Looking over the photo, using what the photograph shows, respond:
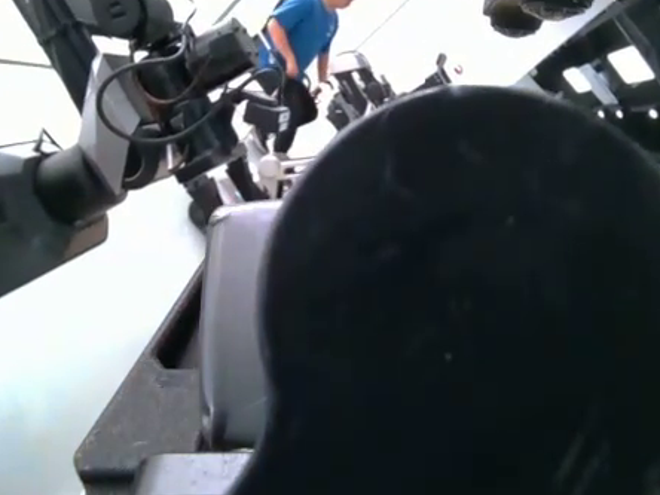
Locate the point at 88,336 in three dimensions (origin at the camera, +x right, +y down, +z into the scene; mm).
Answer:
(-737, 273, 1515)

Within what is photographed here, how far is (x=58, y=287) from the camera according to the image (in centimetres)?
153.3

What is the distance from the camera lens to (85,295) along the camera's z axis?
159.9cm

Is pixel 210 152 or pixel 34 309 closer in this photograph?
pixel 210 152

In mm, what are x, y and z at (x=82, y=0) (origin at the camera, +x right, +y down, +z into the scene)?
(-265, -265, 526)

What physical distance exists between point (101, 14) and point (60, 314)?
1218 millimetres

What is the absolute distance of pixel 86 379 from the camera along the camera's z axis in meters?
1.42

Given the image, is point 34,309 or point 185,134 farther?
point 34,309

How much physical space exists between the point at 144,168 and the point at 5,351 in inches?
41.09

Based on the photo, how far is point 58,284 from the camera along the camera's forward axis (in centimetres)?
154.4

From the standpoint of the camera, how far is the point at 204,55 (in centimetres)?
51.8

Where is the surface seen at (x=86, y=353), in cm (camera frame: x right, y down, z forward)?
(-72.4, 31.5, 147.9)

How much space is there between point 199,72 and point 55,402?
114.7 centimetres

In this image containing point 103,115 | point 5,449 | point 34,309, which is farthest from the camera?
point 34,309

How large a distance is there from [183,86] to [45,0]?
16.3 cm

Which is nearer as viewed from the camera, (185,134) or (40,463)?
(185,134)

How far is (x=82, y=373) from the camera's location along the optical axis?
4.663 ft

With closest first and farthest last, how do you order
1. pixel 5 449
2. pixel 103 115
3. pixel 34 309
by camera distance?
pixel 103 115 → pixel 5 449 → pixel 34 309

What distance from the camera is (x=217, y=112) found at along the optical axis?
53.8 cm

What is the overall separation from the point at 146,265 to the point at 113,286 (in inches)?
7.94

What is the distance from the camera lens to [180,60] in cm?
52.0

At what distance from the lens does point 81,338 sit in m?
1.49

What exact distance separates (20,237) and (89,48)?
213 millimetres
